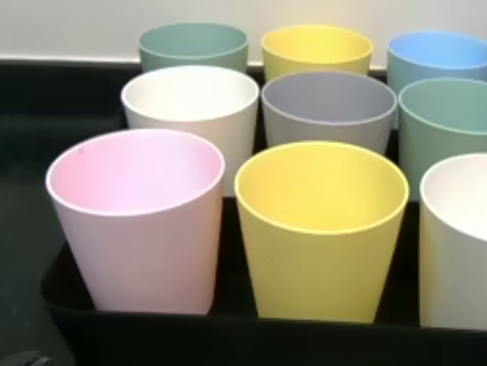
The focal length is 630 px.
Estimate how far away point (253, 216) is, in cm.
24.8
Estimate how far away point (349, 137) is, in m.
0.324
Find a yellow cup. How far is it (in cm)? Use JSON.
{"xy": [320, 189], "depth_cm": 30.4}
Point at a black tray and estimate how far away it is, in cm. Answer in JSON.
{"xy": [230, 343], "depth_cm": 27.5}
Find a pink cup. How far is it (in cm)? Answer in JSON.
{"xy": [131, 182], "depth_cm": 30.4}
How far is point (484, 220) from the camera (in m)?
0.303
